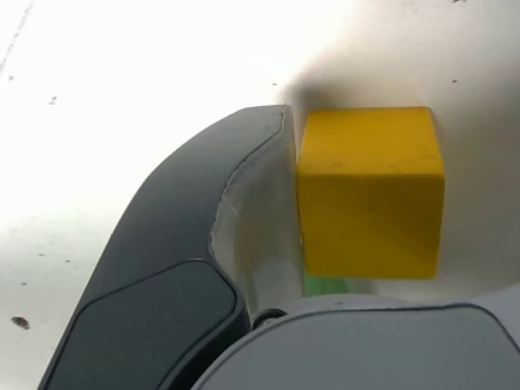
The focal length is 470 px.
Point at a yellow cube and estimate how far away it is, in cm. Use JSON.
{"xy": [370, 171], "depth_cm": 12.3}
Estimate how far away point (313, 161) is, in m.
0.130
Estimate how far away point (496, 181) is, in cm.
16.8
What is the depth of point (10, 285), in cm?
23.8
